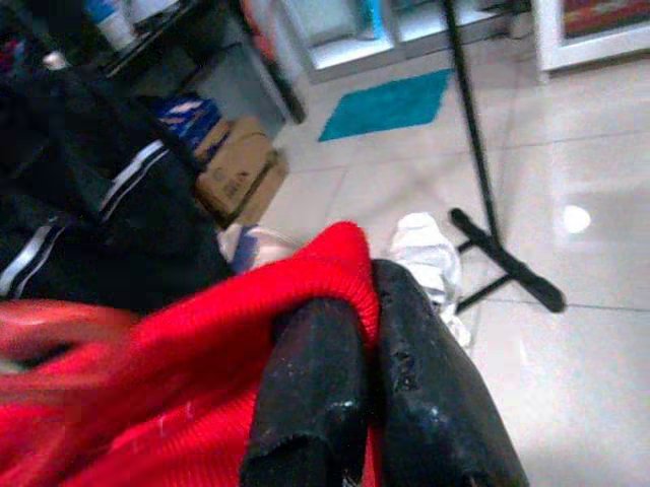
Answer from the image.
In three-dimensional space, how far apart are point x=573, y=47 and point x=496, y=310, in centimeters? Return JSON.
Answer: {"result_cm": 85.7}
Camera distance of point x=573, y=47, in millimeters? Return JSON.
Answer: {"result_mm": 1197}
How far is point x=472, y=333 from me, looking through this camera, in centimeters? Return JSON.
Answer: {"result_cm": 89.2}
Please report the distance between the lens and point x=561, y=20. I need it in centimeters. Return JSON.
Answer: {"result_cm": 116.7}
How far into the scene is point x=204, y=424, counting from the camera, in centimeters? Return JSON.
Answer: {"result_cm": 10.3}
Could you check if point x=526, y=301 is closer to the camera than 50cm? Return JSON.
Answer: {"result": false}
